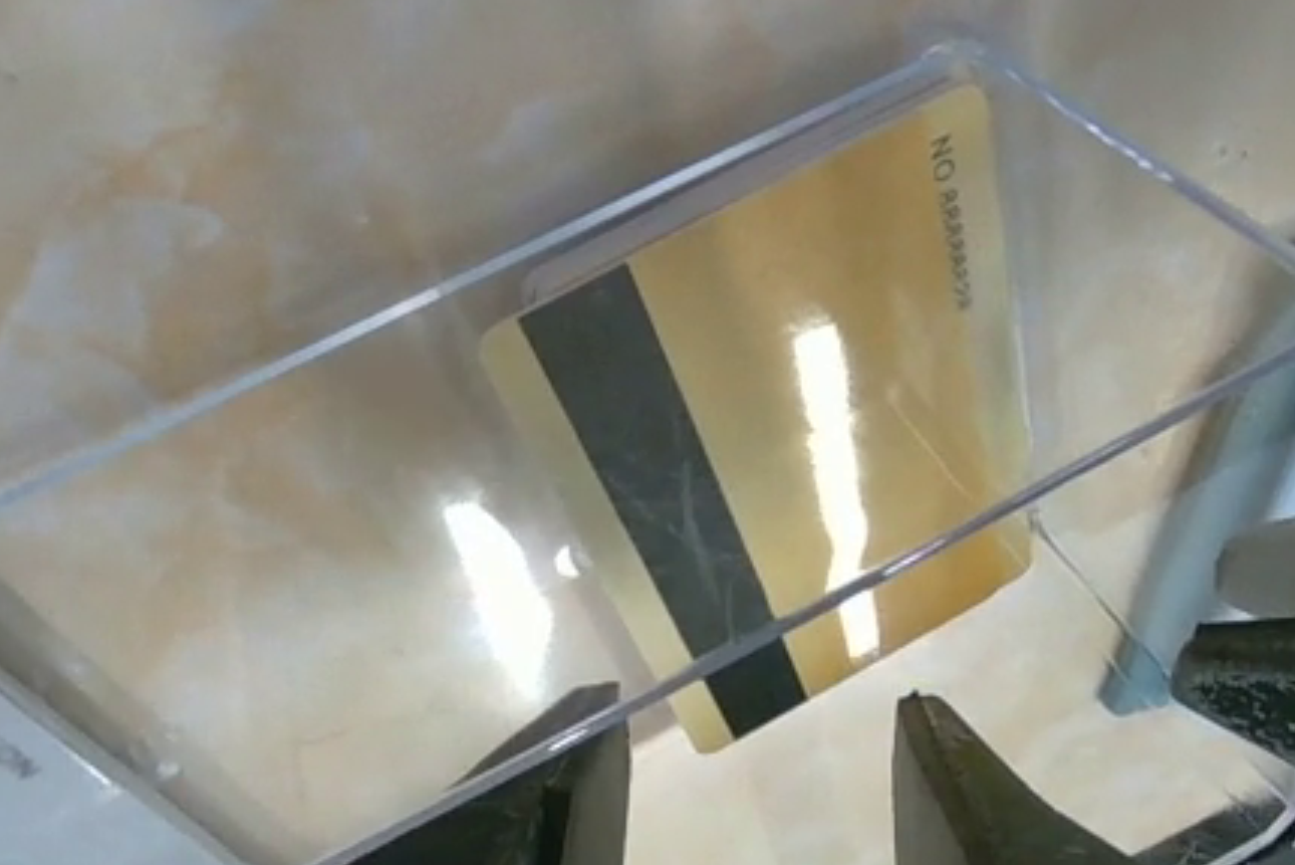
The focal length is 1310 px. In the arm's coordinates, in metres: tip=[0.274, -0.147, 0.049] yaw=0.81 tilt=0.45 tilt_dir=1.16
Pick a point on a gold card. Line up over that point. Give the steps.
Gold card: at (760, 393)
Spot straight below the gripper: (660, 580)
Error right in the image ≈ 0.014 m
Error up in the image ≈ 0.024 m
Image right, in the arm's axes = (cos(yaw), sin(yaw)) = (cos(0.81), sin(0.81)) = (0.689, 0.724)
Image up, in the arm's axes = (-sin(yaw), cos(yaw)) = (-0.724, 0.689)
Move = error right · image right + error up · image up = 0.014 · (0.689, 0.724) + 0.024 · (-0.724, 0.689) = (-0.008, 0.027) m
New position = tip + move = (0.274, -0.147) + (-0.008, 0.027) = (0.266, -0.120) m
Length of the move = √((-0.008)² + 0.027²) = 0.028 m
Lined up before moving (within 0.02 m)? 0.028 ≥ 0.02, so no
